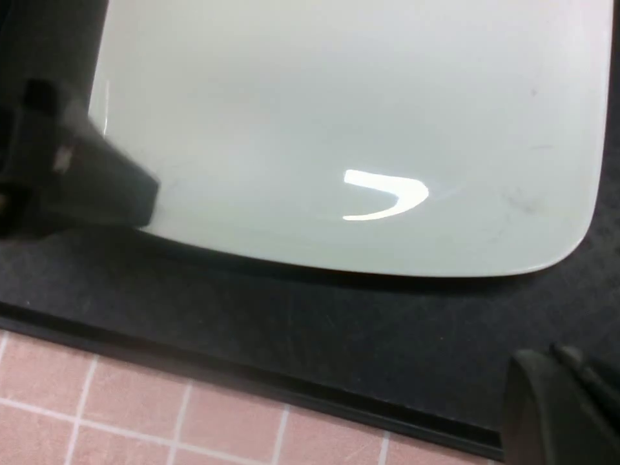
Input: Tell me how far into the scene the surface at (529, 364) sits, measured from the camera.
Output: around 10.0 cm
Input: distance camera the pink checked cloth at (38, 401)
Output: around 29.0 cm
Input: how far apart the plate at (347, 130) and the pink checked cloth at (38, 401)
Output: around 20.1 cm
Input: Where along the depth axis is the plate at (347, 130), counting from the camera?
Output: around 29.5 cm
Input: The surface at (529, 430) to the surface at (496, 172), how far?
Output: around 21.3 cm
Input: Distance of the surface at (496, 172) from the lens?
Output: around 28.3 cm
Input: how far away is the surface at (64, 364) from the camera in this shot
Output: around 29.1 cm
